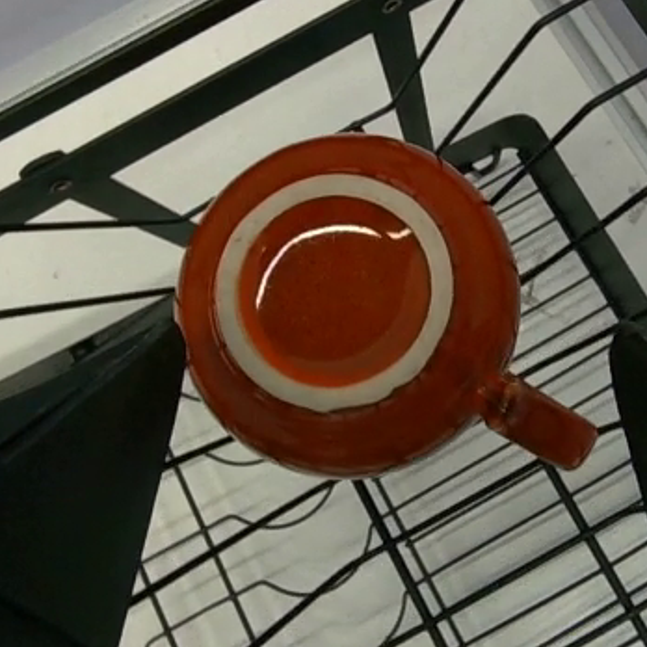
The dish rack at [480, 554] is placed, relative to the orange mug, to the right in this shot.
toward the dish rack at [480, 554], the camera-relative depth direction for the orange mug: farther
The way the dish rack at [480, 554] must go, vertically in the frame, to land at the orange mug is up.
